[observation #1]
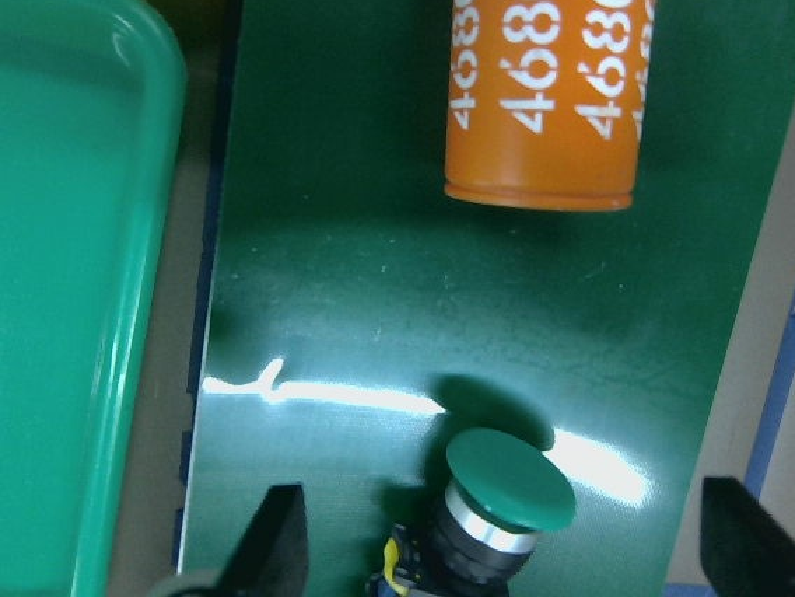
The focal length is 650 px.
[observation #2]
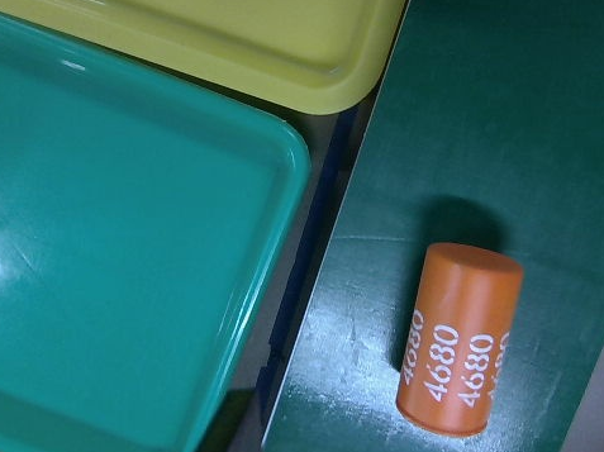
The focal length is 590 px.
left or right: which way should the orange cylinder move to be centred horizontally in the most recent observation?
left
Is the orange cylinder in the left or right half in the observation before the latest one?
right
